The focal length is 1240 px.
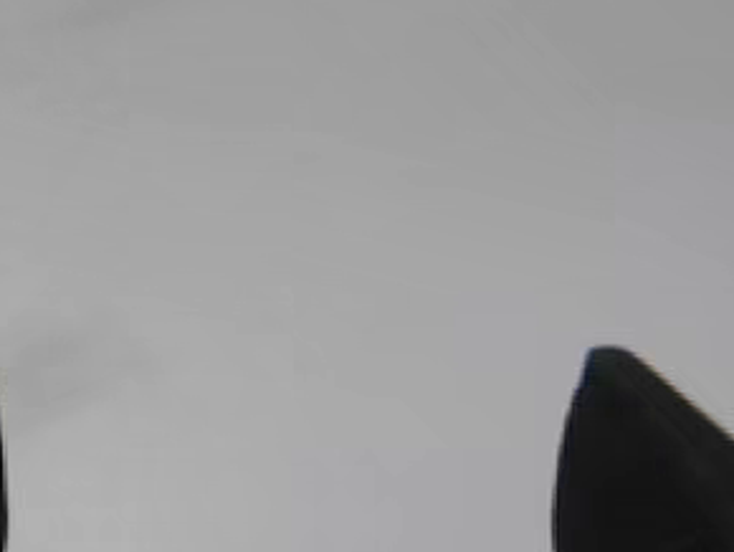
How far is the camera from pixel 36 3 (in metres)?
0.447

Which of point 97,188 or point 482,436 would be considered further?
point 97,188

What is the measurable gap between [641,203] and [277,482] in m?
0.144

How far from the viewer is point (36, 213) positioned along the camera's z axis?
399mm

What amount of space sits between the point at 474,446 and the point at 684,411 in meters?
0.247

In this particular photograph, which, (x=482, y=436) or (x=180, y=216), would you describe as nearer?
(x=482, y=436)

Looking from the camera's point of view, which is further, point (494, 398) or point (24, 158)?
point (24, 158)

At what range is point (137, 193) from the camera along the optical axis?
402mm

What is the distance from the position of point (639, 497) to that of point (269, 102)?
0.330 metres

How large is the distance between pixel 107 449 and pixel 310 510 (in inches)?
2.41

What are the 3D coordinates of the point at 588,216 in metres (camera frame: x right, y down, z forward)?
(0.069, -0.019, 0.393)

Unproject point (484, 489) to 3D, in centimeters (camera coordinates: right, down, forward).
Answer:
(3.2, 5.8, 34.8)

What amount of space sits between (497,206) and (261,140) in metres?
0.081

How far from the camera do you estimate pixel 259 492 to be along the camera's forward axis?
0.349 m

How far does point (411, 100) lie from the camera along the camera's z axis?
0.419m

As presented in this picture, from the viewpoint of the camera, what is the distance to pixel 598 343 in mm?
370

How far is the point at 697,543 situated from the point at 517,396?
26.9 cm

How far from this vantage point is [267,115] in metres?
0.417

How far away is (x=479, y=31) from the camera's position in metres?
0.434

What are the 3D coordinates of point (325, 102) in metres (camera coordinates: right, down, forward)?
(-0.014, -0.059, 0.419)

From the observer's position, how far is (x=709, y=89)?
0.417 m
